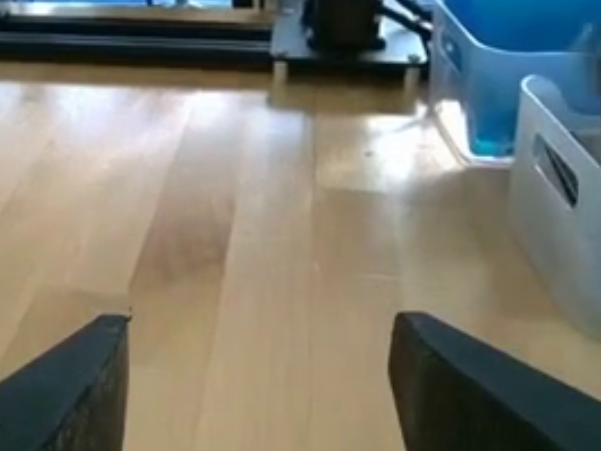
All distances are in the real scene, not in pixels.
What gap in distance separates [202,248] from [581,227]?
18.8cm

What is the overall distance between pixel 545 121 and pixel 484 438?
12.84 inches

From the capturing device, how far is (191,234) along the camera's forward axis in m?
0.42

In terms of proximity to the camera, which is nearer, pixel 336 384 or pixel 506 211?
pixel 336 384

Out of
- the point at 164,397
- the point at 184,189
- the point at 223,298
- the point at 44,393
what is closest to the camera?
the point at 44,393

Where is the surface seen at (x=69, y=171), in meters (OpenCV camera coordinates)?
(-0.154, -0.036, 0.471)

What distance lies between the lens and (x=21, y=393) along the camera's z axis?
0.07 meters

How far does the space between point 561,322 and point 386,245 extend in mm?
97

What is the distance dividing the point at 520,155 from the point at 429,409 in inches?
13.80

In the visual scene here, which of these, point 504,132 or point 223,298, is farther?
point 504,132

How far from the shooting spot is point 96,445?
0.275 ft

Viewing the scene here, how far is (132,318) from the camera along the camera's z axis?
14.04 inches

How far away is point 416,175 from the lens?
501mm

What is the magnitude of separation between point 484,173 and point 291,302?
0.628 ft

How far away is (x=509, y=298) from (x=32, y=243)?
0.845 ft

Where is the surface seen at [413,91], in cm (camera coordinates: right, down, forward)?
(8.8, -10.8, 61.6)

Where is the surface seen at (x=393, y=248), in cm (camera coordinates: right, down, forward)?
(5.0, 1.3, 42.7)

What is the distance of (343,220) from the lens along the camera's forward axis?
446mm

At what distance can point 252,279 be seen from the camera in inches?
15.41

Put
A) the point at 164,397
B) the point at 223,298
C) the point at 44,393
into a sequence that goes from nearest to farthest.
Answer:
the point at 44,393 → the point at 164,397 → the point at 223,298

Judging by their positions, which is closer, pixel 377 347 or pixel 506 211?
pixel 377 347

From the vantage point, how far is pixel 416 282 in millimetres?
402

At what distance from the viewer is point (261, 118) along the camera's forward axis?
21.90 inches
